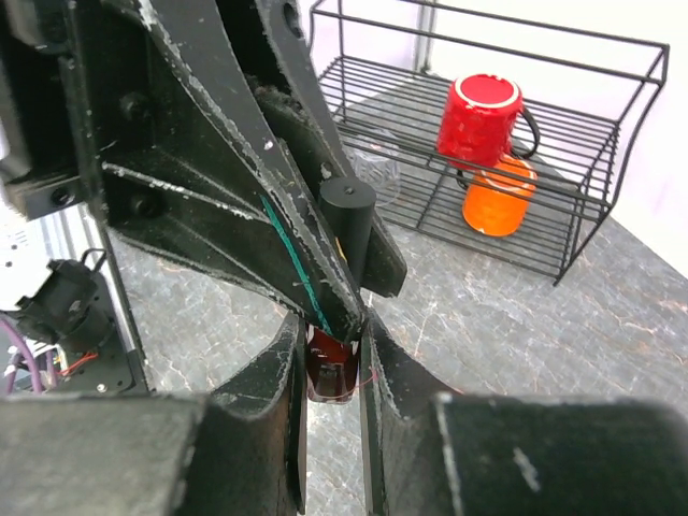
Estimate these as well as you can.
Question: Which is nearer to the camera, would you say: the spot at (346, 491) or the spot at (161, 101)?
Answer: the spot at (161, 101)

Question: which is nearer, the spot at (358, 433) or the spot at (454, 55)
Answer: the spot at (358, 433)

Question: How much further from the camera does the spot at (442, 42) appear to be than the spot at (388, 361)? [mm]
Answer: 755 millimeters

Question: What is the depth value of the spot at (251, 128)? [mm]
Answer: 96 millimeters

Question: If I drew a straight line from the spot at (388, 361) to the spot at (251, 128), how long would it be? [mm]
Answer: 62 millimeters

